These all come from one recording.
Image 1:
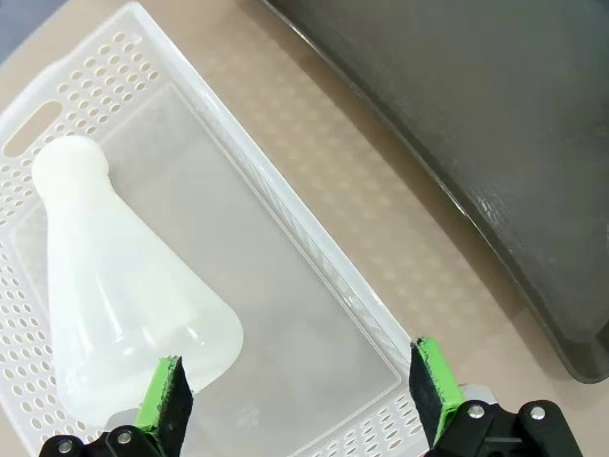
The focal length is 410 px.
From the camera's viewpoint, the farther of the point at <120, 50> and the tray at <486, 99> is the tray at <486, 99>.
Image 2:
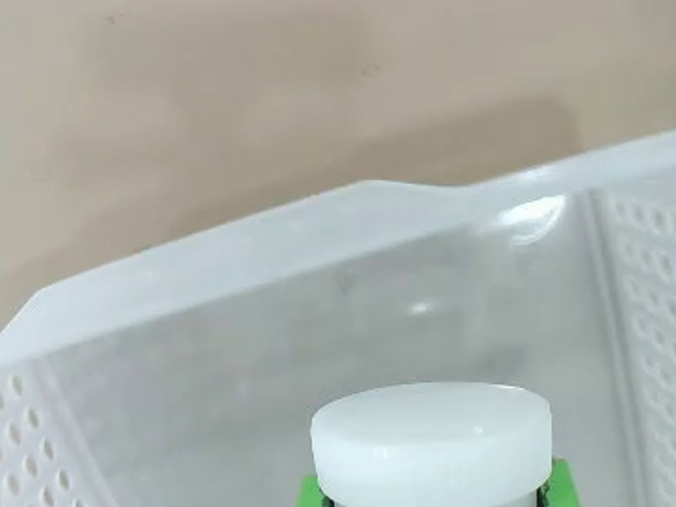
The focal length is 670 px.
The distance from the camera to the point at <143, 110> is 19.0 centimetres.
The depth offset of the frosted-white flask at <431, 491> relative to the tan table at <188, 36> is -6.6 centimetres.
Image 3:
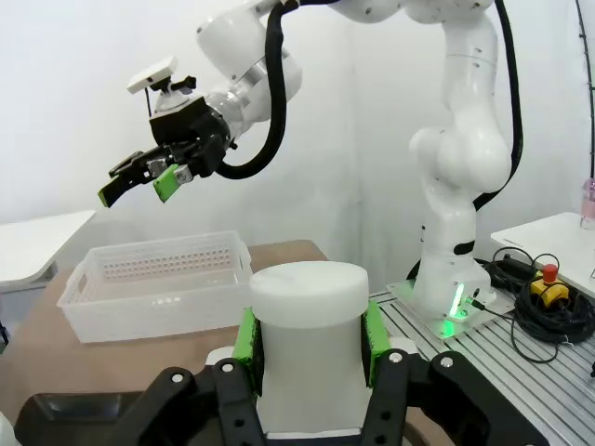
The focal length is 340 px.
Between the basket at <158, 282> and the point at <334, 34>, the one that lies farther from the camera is the point at <334, 34>.
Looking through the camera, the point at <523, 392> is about 45.4 centimetres away.
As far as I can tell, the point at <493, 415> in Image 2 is 12.8 centimetres from the camera.
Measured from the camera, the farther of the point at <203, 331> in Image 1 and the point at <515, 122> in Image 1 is the point at <515, 122> in Image 1.
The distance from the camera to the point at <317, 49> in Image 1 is 25.6 centimetres.
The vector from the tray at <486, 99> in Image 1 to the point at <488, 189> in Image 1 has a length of 6.2 centimetres.
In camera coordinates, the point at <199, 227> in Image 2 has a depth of 19.6 centimetres.
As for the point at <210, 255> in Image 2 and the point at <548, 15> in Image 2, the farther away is the point at <548, 15> in Image 2.
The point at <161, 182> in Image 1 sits 26.4 centimetres from the camera.
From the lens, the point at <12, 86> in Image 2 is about 19.1 centimetres away.
